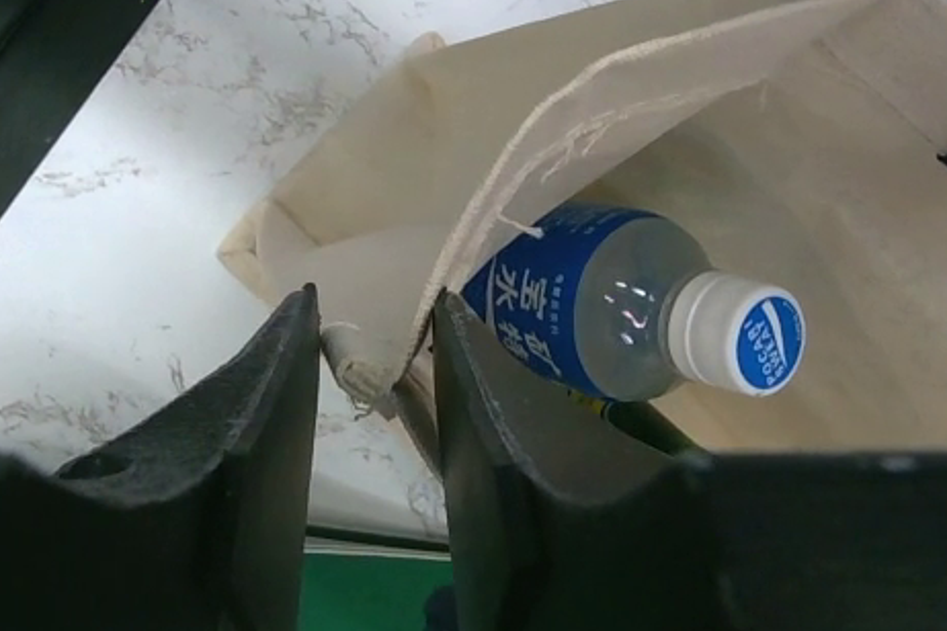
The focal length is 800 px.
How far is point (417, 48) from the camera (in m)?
0.387
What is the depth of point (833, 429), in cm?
35.7
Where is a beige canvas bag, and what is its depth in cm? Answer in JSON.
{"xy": [771, 103], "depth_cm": 25.6}
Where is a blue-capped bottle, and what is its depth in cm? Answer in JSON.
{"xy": [607, 298], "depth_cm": 23.0}
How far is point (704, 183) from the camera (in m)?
0.302
